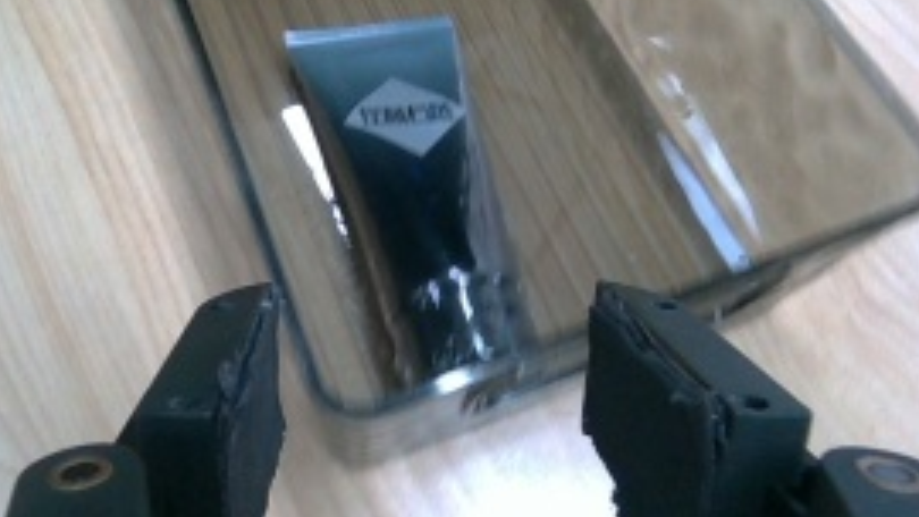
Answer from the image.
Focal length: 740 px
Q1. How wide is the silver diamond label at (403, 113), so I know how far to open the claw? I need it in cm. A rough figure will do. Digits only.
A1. 3

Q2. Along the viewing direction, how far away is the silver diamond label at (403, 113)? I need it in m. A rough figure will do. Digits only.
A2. 0.23

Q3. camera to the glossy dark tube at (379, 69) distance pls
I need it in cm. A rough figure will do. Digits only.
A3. 25

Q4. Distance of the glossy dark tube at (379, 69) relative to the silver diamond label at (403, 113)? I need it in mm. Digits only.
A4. 24

